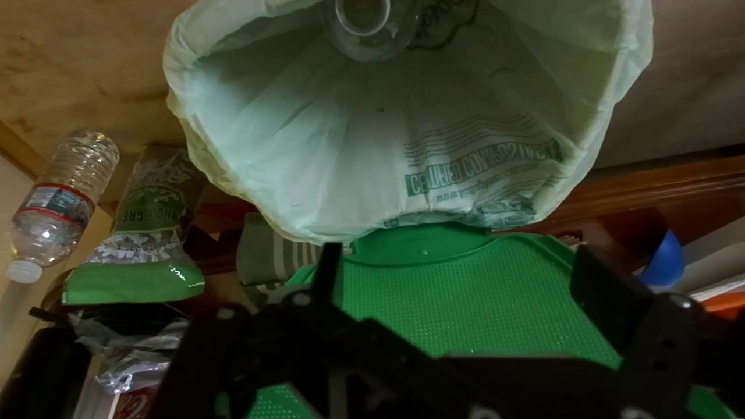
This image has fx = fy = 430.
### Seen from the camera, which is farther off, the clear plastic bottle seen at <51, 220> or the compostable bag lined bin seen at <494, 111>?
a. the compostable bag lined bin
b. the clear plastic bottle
b

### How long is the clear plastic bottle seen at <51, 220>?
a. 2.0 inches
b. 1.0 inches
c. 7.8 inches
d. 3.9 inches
c

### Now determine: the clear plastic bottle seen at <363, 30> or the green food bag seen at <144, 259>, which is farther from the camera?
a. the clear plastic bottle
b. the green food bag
b

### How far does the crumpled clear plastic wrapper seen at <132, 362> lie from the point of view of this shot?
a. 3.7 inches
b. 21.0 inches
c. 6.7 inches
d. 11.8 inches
b

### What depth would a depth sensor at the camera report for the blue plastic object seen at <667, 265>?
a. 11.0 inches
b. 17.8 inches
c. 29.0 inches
b

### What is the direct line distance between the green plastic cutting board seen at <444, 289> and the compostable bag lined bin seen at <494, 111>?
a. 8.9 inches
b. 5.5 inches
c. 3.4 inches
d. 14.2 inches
b

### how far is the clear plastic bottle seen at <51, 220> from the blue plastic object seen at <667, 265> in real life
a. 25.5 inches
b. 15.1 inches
a

